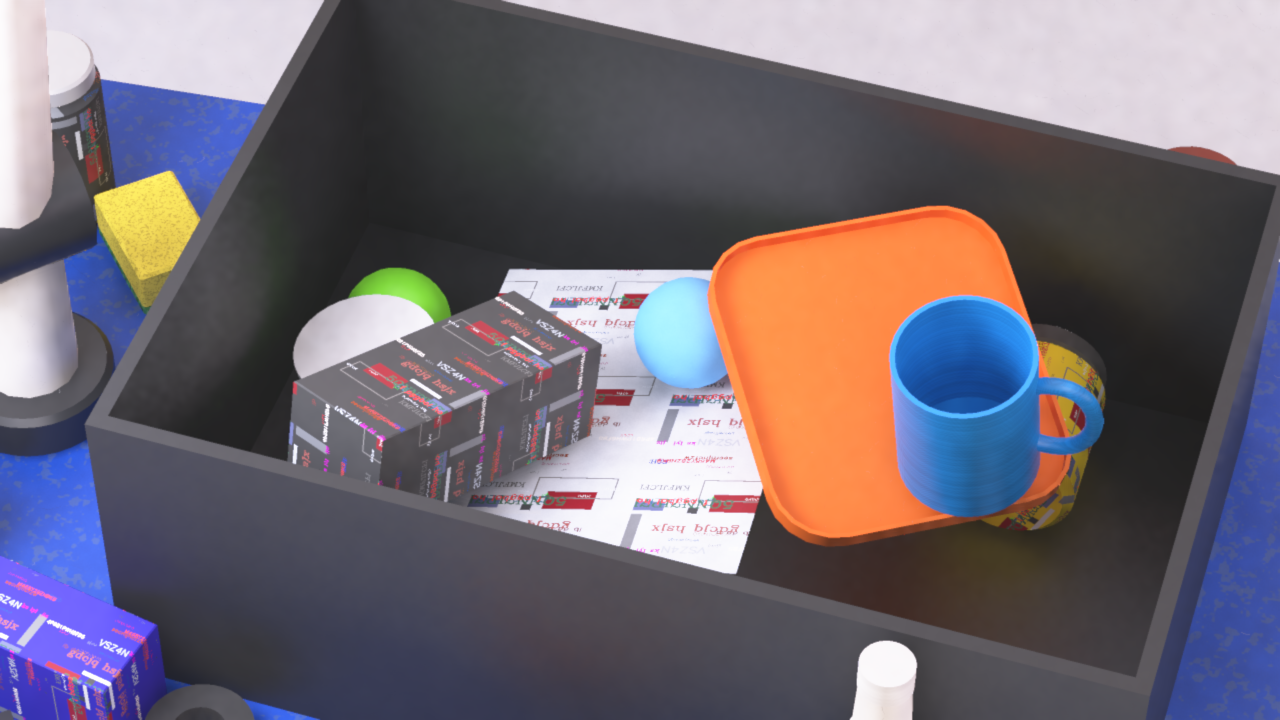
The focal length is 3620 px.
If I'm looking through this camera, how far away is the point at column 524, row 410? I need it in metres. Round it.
roughly 2.1 meters
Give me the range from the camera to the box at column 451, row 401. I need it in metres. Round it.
roughly 2.1 meters
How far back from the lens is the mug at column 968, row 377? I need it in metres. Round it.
roughly 2.1 meters
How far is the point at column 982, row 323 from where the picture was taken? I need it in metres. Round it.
roughly 2.1 meters
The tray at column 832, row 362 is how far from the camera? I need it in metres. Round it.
roughly 2.1 meters
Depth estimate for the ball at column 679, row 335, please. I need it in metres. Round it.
roughly 2.1 meters
